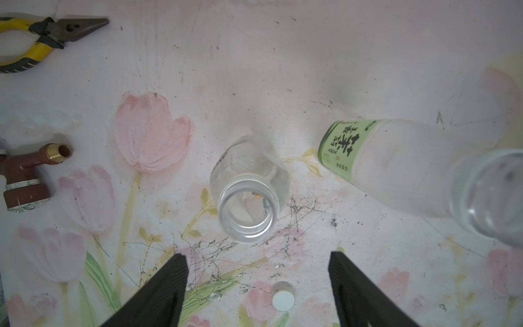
Would it be a mistake to say the taller bottle at column 396, row 169 is farther from the camera than the pliers at column 47, row 30? Answer: yes
If someone who confuses left with right were asked to point at the object on the left here, which would they point at, the pliers at column 47, row 30 or the taller bottle at column 396, row 169? Answer: the taller bottle
Would the centre of the photo get closer to the pliers at column 47, row 30 if the pliers at column 47, row 30 were nudged slightly rightward? Answer: yes
A caption banner slides in from one edge of the photo. From which edge, bottom or top, must it come to cover the taller bottle at column 396, row 169 before the pliers at column 47, row 30? Answer: bottom
